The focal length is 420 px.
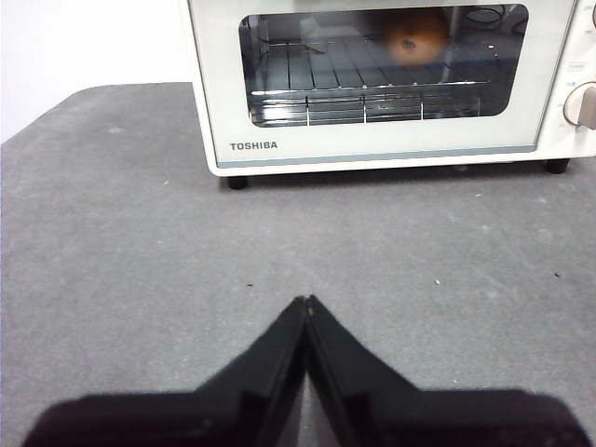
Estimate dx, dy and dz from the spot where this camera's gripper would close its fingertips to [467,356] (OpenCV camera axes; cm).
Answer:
(9.3, 4.7, 12.3)

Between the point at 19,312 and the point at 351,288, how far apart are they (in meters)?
0.228

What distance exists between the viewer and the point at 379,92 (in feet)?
1.170

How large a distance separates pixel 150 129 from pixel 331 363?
0.532 m

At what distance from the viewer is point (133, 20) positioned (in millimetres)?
686

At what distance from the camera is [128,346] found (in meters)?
0.262

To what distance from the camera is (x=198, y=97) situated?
345 millimetres

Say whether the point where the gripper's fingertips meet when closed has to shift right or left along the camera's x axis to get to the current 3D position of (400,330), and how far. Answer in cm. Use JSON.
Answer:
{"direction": "right", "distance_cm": 5.9}

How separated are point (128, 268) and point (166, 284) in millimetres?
39

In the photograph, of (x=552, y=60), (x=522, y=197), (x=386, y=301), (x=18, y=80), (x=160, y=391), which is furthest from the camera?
(x=18, y=80)

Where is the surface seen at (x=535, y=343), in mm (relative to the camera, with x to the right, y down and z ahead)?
(136, 71, 252)

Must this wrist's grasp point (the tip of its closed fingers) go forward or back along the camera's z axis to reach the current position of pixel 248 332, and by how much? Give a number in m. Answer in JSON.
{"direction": "forward", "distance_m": 0.143}

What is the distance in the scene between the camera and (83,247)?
0.348 metres

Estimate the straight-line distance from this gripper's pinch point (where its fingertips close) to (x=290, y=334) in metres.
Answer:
0.022

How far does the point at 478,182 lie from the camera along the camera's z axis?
408mm

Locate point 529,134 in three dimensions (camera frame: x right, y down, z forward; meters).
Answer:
(0.199, -0.079, 0.377)

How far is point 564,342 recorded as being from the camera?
251 millimetres

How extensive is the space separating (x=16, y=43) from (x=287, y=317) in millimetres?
809

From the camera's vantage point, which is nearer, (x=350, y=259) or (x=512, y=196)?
(x=350, y=259)

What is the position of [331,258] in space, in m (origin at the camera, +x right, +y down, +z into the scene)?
(0.021, 0.026, 0.323)

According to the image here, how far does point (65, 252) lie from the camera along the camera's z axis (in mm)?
342

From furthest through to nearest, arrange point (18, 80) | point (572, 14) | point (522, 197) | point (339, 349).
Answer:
1. point (18, 80)
2. point (522, 197)
3. point (572, 14)
4. point (339, 349)

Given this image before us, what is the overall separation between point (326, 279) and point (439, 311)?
79 millimetres

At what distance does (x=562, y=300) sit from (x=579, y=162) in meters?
0.220

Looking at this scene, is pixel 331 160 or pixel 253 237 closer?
pixel 253 237

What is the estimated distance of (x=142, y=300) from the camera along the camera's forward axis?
0.965ft
